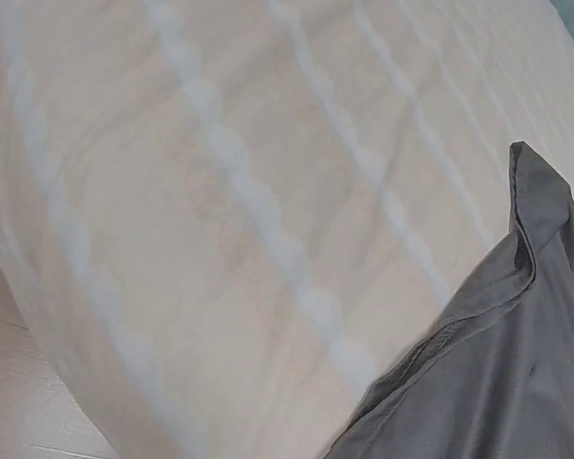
Which has the larger depth value, the spot at pixel (339, 181) or the spot at pixel (450, 57)?
Answer: spot at pixel (450, 57)
Depth to the spot at pixel (232, 402), please. Use inches.
Answer: 5.3
Say how far the spot at pixel (140, 390) is from the spot at pixel (274, 420). Use inches.
Answer: 2.1
Estimate depth: the spot at pixel (274, 420). Use inches.
Answer: 5.3
What's the as-the-crow-flies distance from the spot at pixel (232, 402) to the spot at pixel (450, 57) (inches)?
Answer: 13.6
Quick one: depth of the spot at pixel (390, 219) (inches)?
Answer: 7.9
Estimate the true distance between the spot at pixel (390, 219) and the spot at pixel (227, 183). Use inches.
Answer: 3.4
does the spot at pixel (140, 390) sit closer to the lens than the spot at pixel (227, 183) does
(Y/N)
Answer: Y
